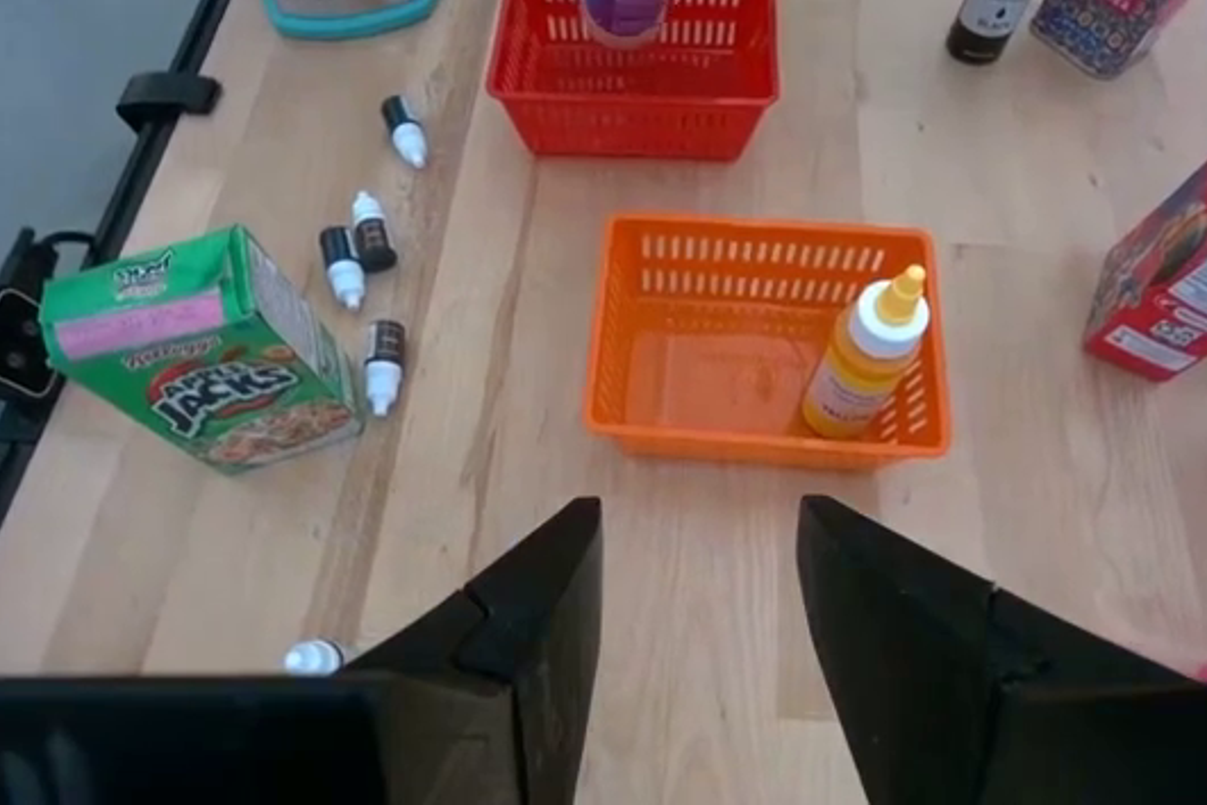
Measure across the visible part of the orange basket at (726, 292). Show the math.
True size ≈ 15.1 cm
Edge pixels: (593, 332), (943, 352)
Size in the image = √((943 − 593)² + (352 − 332)²) = 351 px
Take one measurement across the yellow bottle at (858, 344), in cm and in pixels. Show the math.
True size ≈ 3.1 cm
Edge pixels: (832, 333), (907, 366)
Size in the image = √((907 − 832)² + (366 − 333)²) = 82 px
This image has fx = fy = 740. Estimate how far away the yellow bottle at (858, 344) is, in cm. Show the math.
Distance from the camera = focal length × true size ÷ size in the image = 740 × 3.1 ÷ 82 = 28.0 cm
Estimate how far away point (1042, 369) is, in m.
0.37
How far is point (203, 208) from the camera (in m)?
0.43
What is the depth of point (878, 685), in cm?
8.0
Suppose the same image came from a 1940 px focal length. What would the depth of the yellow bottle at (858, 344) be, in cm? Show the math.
Distance from the camera = focal length × true size ÷ size in the image = 1940 × 3.1 ÷ 82 = 73.3 cm
